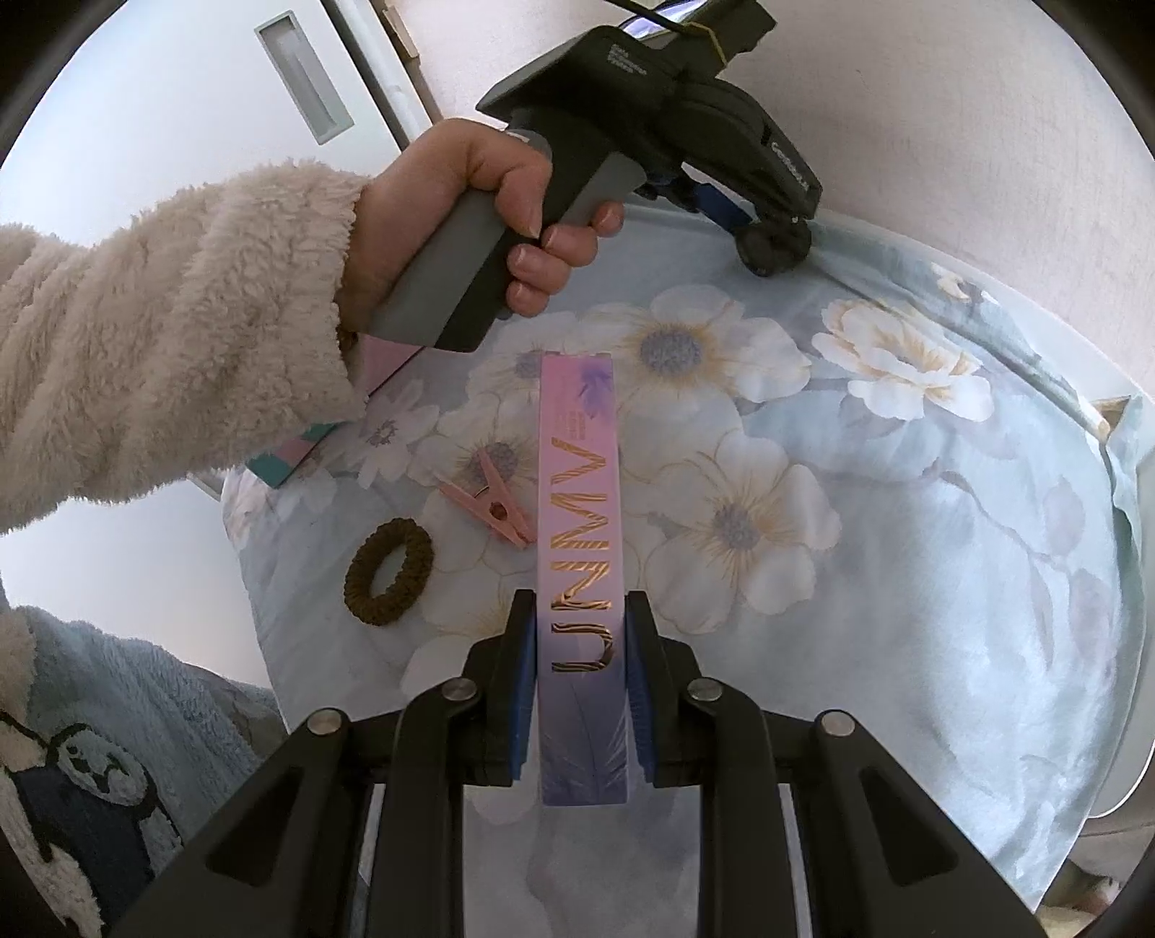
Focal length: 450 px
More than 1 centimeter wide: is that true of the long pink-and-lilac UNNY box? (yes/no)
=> yes
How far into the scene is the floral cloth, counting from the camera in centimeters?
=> 11.9 centimeters
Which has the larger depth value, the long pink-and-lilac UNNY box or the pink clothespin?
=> the pink clothespin
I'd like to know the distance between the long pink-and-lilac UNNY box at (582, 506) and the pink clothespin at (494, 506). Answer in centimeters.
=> 6.9 centimeters
